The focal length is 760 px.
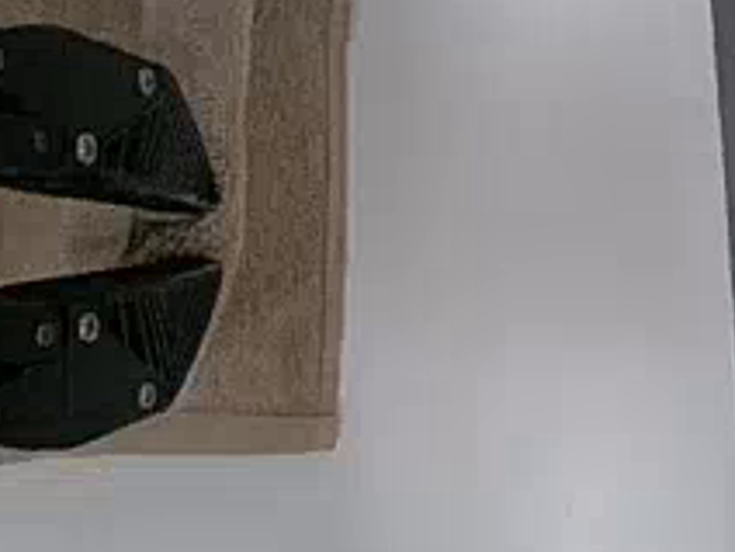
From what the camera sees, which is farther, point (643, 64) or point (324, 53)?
point (643, 64)

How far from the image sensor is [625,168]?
375 mm

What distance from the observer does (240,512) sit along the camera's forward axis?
309 millimetres

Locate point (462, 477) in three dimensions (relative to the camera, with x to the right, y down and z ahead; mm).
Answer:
(43, 89, 335)

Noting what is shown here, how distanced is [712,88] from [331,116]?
222 mm

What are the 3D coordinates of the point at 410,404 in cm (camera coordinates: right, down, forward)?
(2.0, 5.6, 33.2)

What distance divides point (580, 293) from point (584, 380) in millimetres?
42

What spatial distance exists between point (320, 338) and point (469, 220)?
3.47 inches

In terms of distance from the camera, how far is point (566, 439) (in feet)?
1.15

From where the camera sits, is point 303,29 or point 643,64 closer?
point 303,29

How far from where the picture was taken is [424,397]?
33.4cm

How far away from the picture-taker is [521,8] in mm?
367

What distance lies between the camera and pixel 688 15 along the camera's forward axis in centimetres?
39.6

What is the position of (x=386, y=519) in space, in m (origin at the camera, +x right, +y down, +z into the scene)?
(0.009, 0.102, 0.325)

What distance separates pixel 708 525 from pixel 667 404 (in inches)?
2.57

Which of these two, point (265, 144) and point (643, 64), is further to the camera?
point (643, 64)

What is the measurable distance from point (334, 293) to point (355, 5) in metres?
0.13

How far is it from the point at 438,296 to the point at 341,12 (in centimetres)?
13.5

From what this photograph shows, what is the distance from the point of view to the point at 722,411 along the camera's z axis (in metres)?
0.38

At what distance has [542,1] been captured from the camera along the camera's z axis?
1.218 feet

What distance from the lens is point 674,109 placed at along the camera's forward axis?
38.8 centimetres
